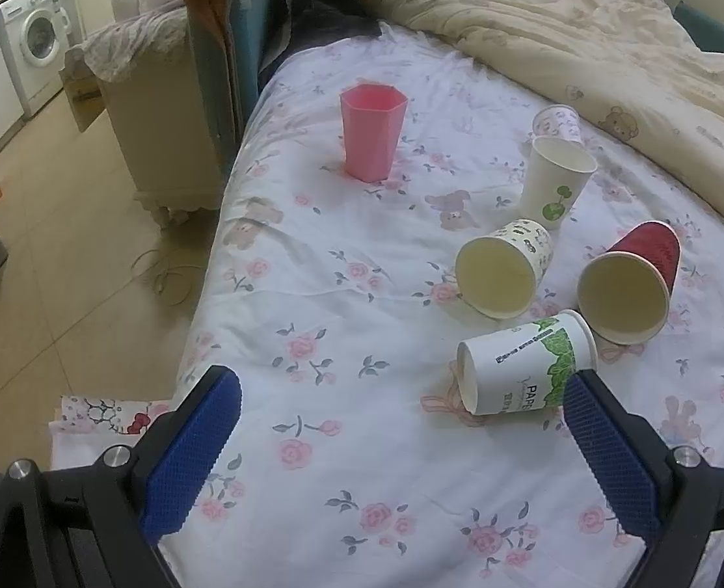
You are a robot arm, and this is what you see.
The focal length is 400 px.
(1) From where this photo was taken, how far away is the surface at 149,419?
Solution: 21.4 inches.
(2) Let me know the depth of the surface at 506,111.
Solution: 20.9 inches.
(3) Depth reading at the surface at 137,9?
Solution: 23.8 inches.
(4) Which one is farther, camera-wise: the surface at 433,416 or the surface at 294,181?
Solution: The surface at 294,181.
(5) Range to the surface at 177,359?
Solution: 31.8 inches.
